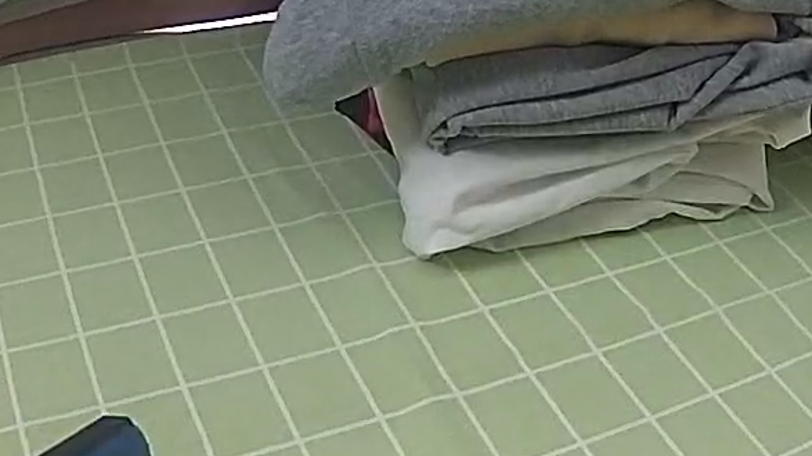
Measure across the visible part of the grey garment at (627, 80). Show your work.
True size ≈ 4.3 cm
Edges: (624, 47), (634, 133)
Size in the image = √((634 − 624)² + (133 − 47)²) = 87 px
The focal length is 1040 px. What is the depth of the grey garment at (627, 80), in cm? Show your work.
Distance from the camera = focal length × true size ÷ size in the image = 1040 × 4.3 ÷ 87 = 51.4 cm
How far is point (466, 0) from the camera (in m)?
0.468
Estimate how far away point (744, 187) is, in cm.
57.5
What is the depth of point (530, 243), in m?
0.518
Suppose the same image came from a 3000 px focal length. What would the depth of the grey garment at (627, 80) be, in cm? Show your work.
Distance from the camera = focal length × true size ÷ size in the image = 3000 × 4.3 ÷ 87 = 148.3 cm
